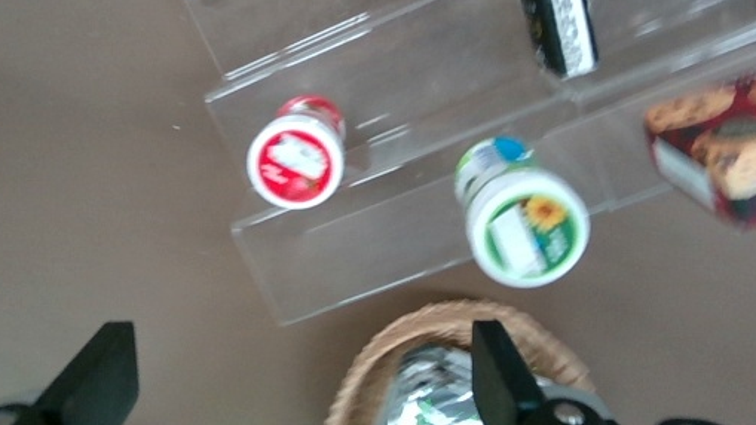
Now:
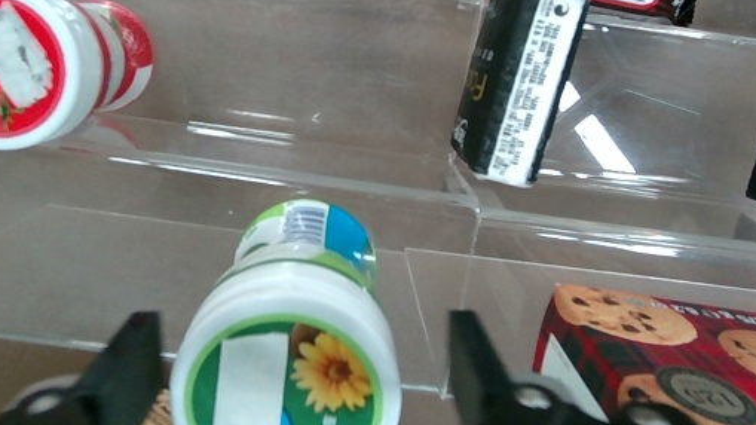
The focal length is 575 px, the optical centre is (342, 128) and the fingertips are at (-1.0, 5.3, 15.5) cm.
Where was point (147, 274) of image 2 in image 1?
[416, 227]
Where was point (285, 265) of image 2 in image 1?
[493, 181]
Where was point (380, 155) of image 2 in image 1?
[498, 92]
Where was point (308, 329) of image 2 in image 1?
[522, 200]
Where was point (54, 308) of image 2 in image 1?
[376, 270]
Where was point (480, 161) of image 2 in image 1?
[560, 70]
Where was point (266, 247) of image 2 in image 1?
[477, 178]
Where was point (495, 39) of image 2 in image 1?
out of view
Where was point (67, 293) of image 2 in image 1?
[378, 260]
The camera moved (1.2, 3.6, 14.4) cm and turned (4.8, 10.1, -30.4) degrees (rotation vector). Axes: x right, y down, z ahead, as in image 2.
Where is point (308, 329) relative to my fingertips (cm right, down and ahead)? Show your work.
Same point in image 1: (522, 200)
Lens distortion: small
Corrected for the turn = (522, 200) rotated by (-4.8, -10.1, 30.4) degrees = (350, 299)
Disparity in x = 350 − 308 = 42 px
Pixels from centre = 350 − 342 = 8 px
Depth = (focal length × move right − pixels from centre × move ahead) / disparity = (575 × 1.2 − 8 × 14.4) / 42 = (690 − 115.2) / 42 = 574.8 / 42 = 13.7 cm
Right of the camera = (x − centre x) × depth / focal length = (308 − 342) × 13.7 / 575 = -0.8 cm
Down from the camera = (y − centre y) × depth / focal length = (329 − 128) × 13.7 / 575 = 4.8 cm
From the fingertips = (right, down, depth) − fingertips = (-0.8, 4.8, 13.7) − (-1.0, 5.3, 15.5) = (0.2, -0.5, -1.8) cm
Between the fingers? yes
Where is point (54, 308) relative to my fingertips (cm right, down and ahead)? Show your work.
Same point in image 1: (376, 270)
Lens distortion: small
Corrected for the turn = (376, 270) rotated by (-4.8, -10.1, 30.4) degrees = (186, 294)
Disparity in x = 186 − 54 = 132 px
Pixels from centre = 186 − 342 = -156 px
Depth = (focal length × move right − pixels from centre × move ahead) / disparity = (575 × 1.2 − (-156) × 14.4) / 132 = (690 − (-2246.4)) / 132 = 2936.4 / 132 = 22.2 cm
Right of the camera ≈ -11.2 cm
Down from the camera ≈ 7.1 cm
From the fingertips = (right, down, depth) − fingertips = (-11.2, 7.1, 22.2) − (-1.0, 5.3, 15.5) = (-10.2, 1.8, 6.7) cm
Between the fingers? no
